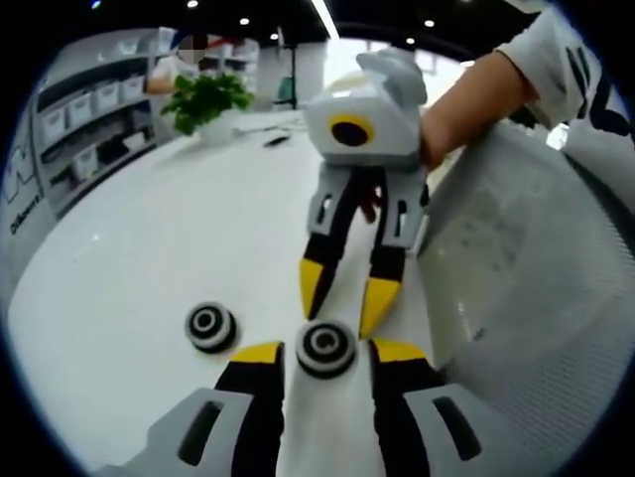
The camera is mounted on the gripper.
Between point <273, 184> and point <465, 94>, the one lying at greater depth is point <273, 184>.
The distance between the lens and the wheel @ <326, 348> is 13 centimeters.
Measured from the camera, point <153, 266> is 20 centimeters away.
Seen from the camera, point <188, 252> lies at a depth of 22 centimeters.
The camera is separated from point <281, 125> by 87 centimeters.
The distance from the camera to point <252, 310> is 17 centimeters.
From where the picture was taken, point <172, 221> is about 27 centimeters away.
